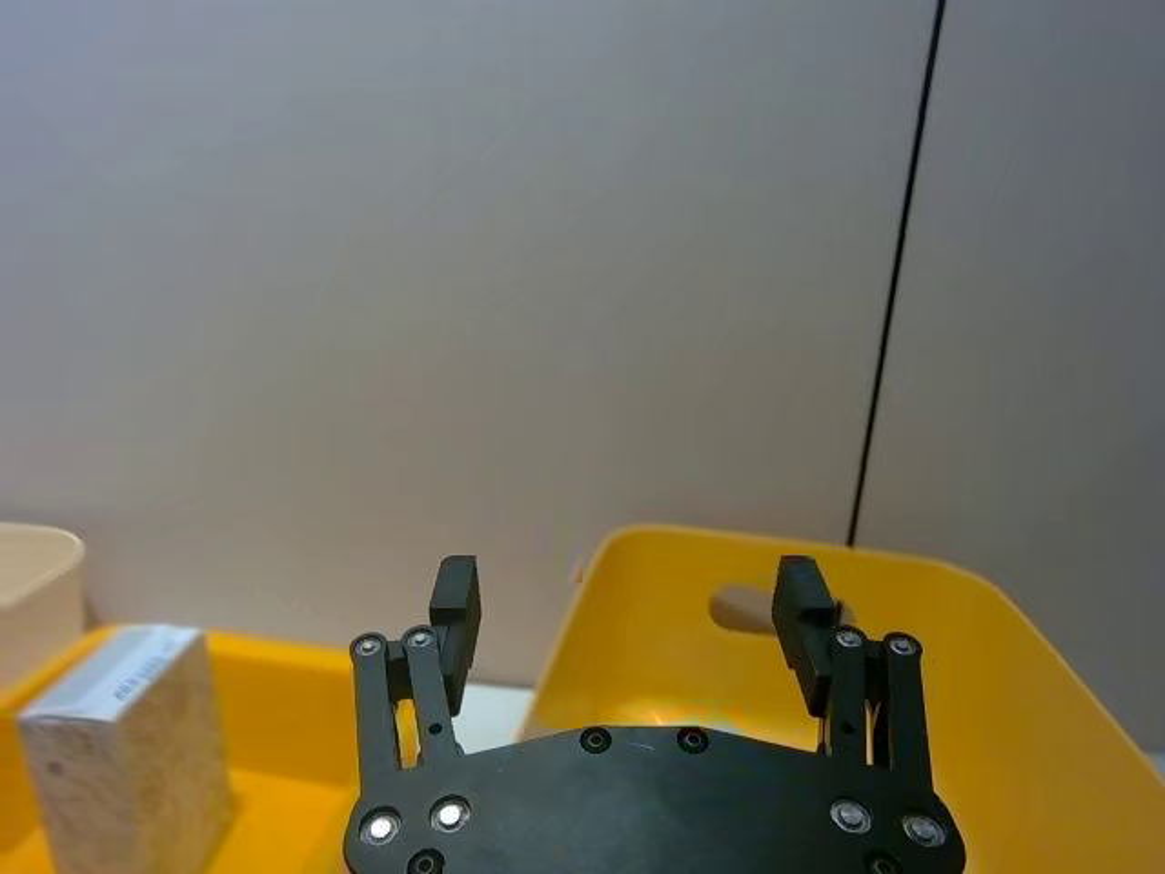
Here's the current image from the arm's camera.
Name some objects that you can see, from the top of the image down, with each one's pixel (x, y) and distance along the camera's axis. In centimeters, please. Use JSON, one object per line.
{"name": "white plastic container", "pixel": [40, 592], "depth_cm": 37.6}
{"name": "yellow tray", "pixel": [286, 711], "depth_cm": 34.6}
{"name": "cardboard box", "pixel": [124, 754], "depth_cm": 24.9}
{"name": "yellow plastic bin", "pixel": [1034, 774], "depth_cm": 30.2}

